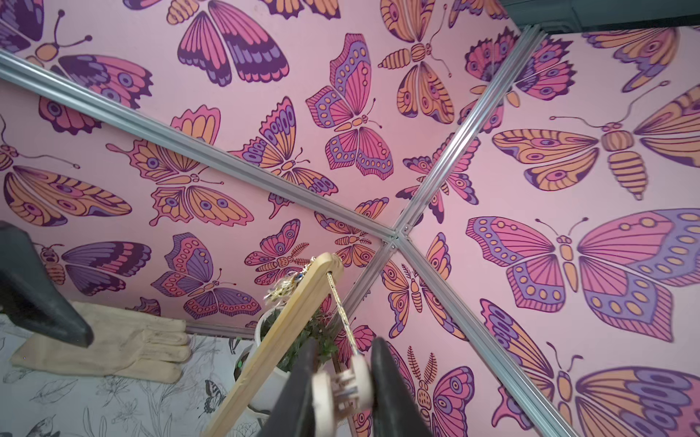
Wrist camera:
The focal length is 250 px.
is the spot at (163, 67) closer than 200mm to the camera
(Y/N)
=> N
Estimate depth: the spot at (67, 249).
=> 481mm
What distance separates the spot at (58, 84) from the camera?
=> 363mm
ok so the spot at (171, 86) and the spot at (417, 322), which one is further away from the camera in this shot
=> The spot at (417, 322)
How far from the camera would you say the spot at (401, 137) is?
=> 593mm
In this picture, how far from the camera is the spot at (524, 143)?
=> 511mm
